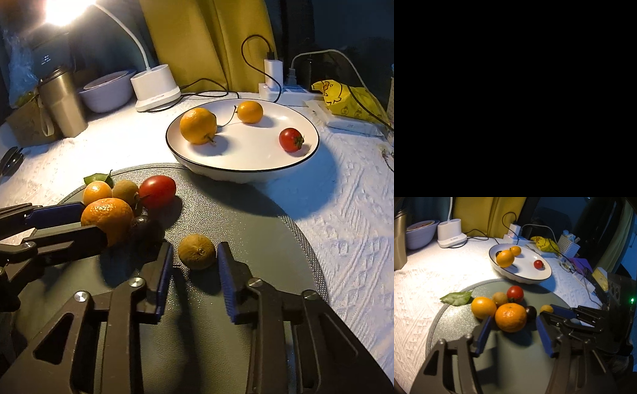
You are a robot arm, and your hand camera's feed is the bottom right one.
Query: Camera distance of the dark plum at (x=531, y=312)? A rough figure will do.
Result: 0.15 m
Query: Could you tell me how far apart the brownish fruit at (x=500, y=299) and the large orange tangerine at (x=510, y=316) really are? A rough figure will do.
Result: 0.04 m
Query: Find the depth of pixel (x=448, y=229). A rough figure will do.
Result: 0.21 m
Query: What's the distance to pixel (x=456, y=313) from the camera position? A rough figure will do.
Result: 0.13 m
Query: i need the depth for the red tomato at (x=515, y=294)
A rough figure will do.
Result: 0.16 m
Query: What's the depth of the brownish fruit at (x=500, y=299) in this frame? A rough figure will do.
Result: 0.14 m
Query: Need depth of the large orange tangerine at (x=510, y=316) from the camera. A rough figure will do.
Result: 0.11 m
